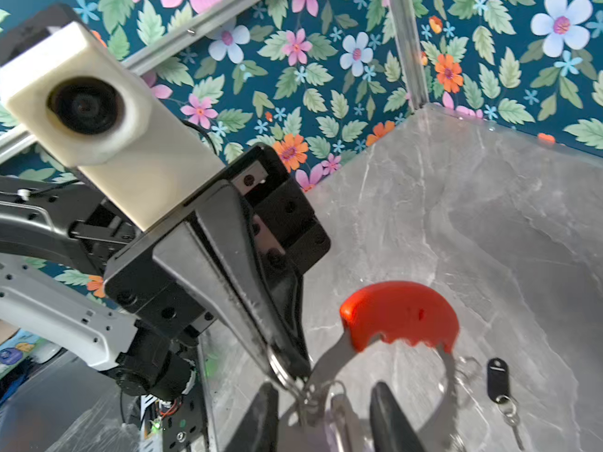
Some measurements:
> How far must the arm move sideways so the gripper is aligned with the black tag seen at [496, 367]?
Right: 21.1 cm.
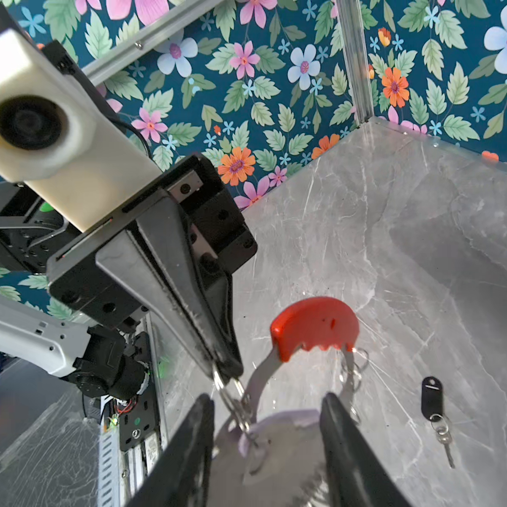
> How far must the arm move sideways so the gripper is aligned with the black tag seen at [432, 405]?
Right: 20.3 cm.
